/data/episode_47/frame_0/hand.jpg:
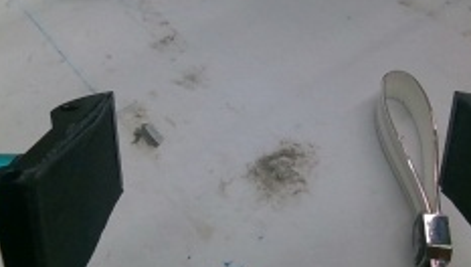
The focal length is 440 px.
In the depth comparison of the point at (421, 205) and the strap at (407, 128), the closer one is the point at (421, 205).
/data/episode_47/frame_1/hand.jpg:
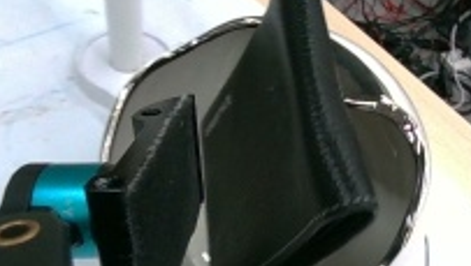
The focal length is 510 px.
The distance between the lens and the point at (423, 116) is 13.8 inches.
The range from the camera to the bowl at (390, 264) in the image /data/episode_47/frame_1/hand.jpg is 6.4 inches.
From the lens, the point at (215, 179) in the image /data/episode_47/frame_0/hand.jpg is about 7.6 inches away.
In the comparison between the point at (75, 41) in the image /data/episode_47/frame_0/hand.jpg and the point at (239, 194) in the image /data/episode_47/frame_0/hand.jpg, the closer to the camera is the point at (239, 194) in the image /data/episode_47/frame_0/hand.jpg.
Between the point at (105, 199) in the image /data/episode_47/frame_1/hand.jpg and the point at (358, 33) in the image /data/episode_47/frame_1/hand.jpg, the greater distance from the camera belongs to the point at (358, 33) in the image /data/episode_47/frame_1/hand.jpg.
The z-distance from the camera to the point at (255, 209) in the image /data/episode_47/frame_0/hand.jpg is 7.2 inches.
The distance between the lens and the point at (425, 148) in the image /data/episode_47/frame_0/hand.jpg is 7.5 inches.
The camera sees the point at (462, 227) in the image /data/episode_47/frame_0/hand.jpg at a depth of 6.7 inches.
